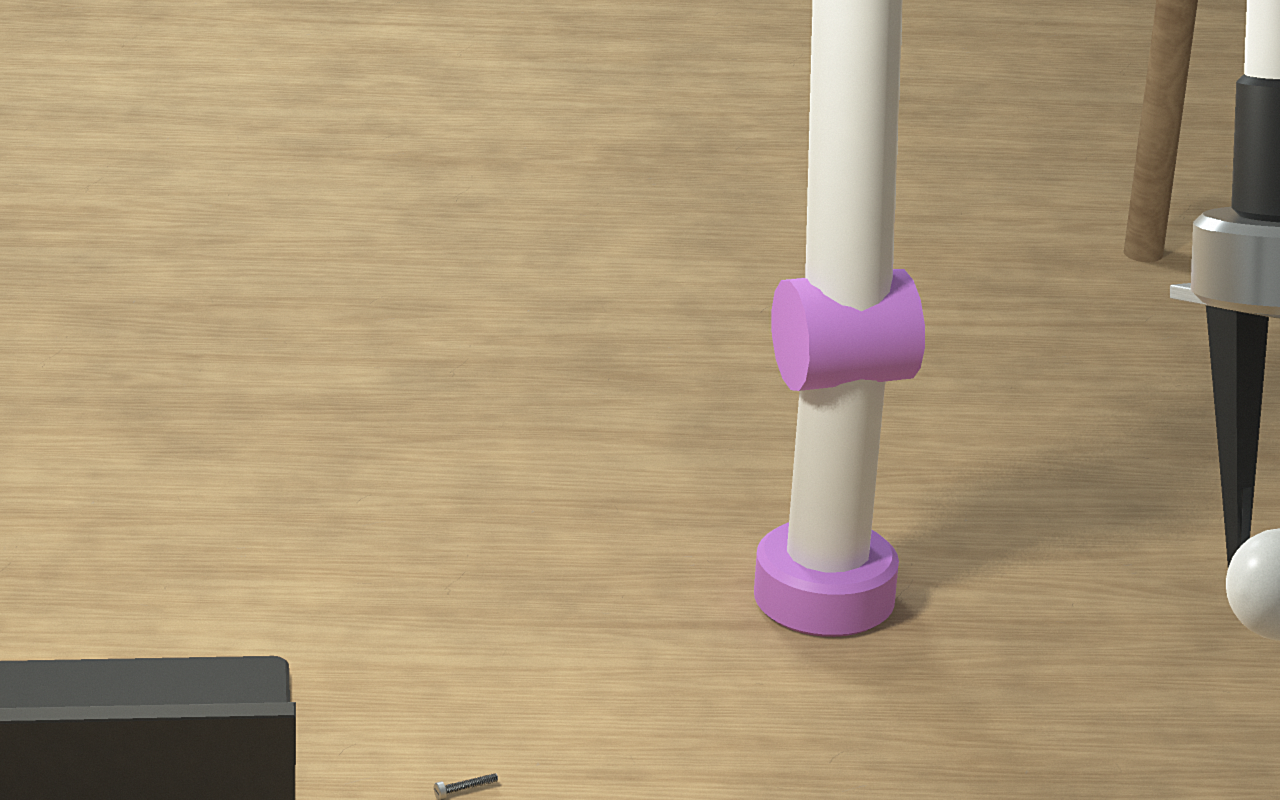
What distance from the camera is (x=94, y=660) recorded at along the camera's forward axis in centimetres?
182.2

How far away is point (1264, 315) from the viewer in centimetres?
135.4

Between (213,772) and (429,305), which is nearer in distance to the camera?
(213,772)

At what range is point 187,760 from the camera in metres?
1.518

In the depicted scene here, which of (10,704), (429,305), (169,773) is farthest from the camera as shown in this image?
(429,305)

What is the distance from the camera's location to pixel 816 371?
5.961ft

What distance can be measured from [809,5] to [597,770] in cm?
111.0

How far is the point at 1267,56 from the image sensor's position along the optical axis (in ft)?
4.333

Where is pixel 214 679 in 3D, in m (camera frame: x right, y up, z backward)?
(-0.232, -0.152, -1.811)

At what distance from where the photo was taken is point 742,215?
7.817 feet

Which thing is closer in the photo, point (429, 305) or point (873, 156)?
point (873, 156)

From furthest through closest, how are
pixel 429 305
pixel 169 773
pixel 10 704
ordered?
pixel 429 305 → pixel 10 704 → pixel 169 773

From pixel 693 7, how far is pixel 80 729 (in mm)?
1357

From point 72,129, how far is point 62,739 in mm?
1041

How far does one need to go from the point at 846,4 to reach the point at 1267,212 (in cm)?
47.1

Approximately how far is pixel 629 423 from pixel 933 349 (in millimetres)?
234

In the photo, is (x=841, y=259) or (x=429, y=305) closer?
(x=841, y=259)

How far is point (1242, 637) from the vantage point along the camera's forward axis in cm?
191.9

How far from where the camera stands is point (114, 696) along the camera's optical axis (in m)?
1.792

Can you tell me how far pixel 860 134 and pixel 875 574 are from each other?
268 mm

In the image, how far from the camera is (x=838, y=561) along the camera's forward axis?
189.1cm

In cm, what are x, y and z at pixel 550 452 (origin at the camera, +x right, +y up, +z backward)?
(-5.6, -3.3, -207.0)

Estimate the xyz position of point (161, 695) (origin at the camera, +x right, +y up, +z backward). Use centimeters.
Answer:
(-25.8, -16.0, -179.5)
